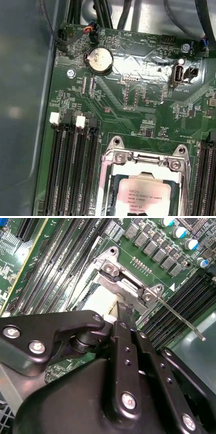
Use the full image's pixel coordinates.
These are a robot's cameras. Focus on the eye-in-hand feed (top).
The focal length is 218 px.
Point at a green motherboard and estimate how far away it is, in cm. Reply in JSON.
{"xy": [131, 101], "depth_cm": 18.6}
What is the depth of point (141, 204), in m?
0.17
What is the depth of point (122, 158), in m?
0.18
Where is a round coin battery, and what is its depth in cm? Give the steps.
Position in the image: (99, 60)
Endpoints: (96, 75), (102, 47)
Span in the image = sqrt((102 - 96)**2 + (75 - 47)**2) = 29 px
Physical span ~ 2.3 cm
Depth = focal length * physical span / span in the image = 218 * 2.3 / 29 = 17.3 cm
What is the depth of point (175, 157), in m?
0.18
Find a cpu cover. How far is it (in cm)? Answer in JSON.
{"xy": [139, 160], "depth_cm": 17.9}
